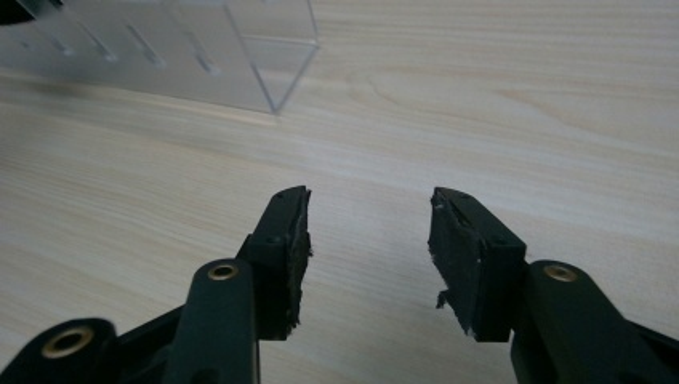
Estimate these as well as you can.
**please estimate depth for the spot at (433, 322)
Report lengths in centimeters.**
roughly 13.7 cm

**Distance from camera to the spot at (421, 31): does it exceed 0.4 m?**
no

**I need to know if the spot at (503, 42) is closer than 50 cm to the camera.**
yes

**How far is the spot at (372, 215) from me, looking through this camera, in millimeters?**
roughly 165 mm

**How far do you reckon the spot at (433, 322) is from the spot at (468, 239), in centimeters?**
roughly 7.3 cm

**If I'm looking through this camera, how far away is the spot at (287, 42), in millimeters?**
roughly 244 mm

